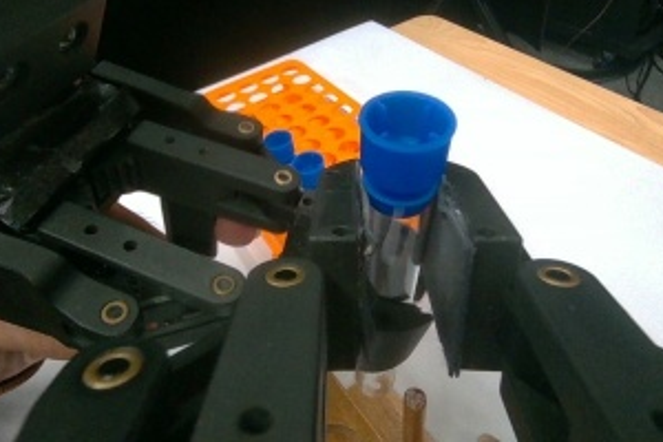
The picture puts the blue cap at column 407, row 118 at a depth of 0.073 m.
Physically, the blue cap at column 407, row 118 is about 0.020 m in length.
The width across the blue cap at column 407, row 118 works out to 0.013 m.
